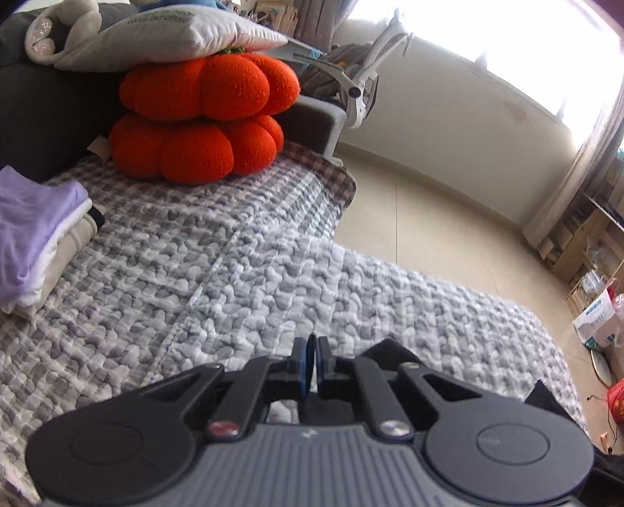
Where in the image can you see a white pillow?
(172, 39)

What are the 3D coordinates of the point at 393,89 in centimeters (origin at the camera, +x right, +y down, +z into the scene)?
(61.0, -134.1, 172.8)

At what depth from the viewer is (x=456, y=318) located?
0.36 metres

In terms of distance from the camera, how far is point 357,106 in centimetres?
114.2

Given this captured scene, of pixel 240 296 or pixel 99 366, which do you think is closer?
pixel 99 366

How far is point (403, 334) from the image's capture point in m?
0.32

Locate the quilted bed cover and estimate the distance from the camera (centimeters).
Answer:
(242,273), 32.1 centimeters

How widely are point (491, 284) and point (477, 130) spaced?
1246 mm

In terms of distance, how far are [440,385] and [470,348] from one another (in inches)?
11.72

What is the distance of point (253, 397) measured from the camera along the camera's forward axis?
74 mm

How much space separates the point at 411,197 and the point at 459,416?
1945mm

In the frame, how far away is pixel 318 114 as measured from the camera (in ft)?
2.04

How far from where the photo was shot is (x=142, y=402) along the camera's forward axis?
65 millimetres

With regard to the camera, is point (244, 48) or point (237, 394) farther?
point (244, 48)

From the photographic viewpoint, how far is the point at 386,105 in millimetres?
1818

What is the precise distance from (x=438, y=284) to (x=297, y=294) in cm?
23.6

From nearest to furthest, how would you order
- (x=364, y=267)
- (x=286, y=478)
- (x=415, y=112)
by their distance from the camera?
1. (x=286, y=478)
2. (x=364, y=267)
3. (x=415, y=112)

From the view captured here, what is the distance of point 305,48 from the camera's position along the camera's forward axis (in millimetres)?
1137

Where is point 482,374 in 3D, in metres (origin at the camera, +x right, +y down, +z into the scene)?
(0.211, 0.121, 0.294)
